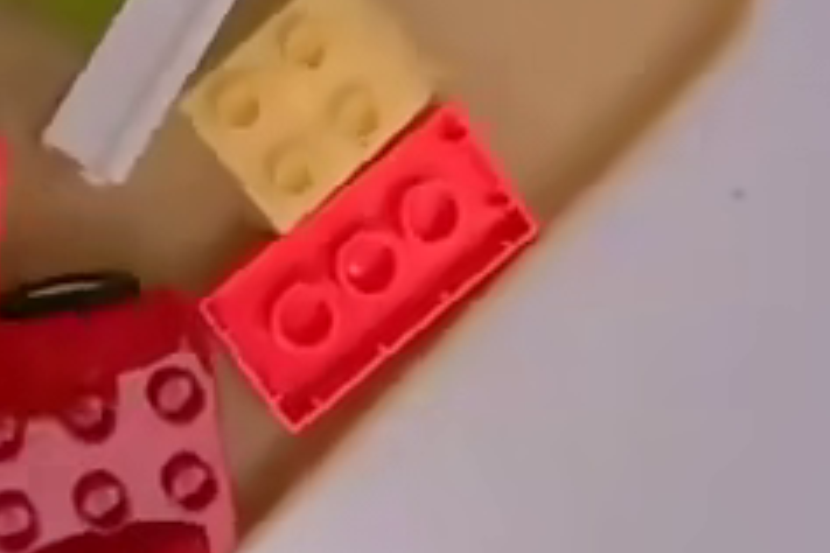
**Given a maximum jaw aperture of 6 centimeters, is the red block at (369, 264) too wide to be grasped between the jaws?
A. Yes B. No**
B

**Is the pale yellow block at (313, 92) small enough across to fit between gripper fingers set to 7.9 centimeters?
A. No B. Yes**
B

**Which vertical direction in the image is the red block at (369, 264) from the pale yellow block at (313, 92)? Select up or down.
A. up B. down**
B

